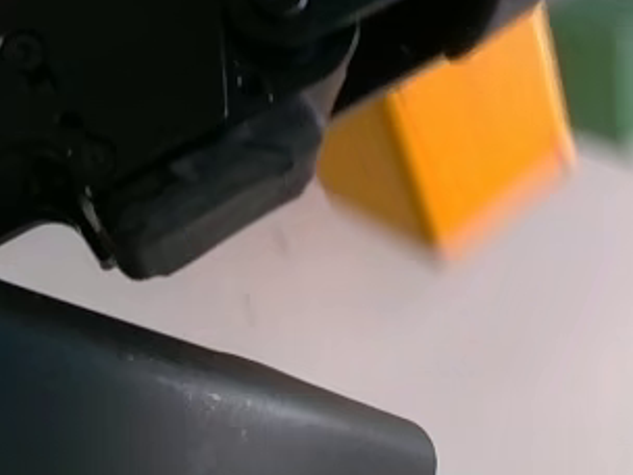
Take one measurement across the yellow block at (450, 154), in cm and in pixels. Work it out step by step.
Physical size ≈ 5.2 cm
Opposite edges: (358, 208), (561, 92)
Size in pixels = sqrt((561 - 358)^2 + (208 - 92)^2) = 234 px
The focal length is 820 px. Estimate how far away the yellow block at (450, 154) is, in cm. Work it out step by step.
Distance from the camera = focal length * physical size / size in pixels = 820 * 5.2 / 234 = 18.2 cm
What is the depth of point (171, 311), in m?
0.259
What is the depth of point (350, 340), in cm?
30.5
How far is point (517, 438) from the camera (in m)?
0.375
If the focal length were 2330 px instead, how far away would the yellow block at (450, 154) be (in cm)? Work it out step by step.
Distance from the camera = focal length * physical size / size in pixels = 2330 * 5.2 / 234 = 51.8 cm
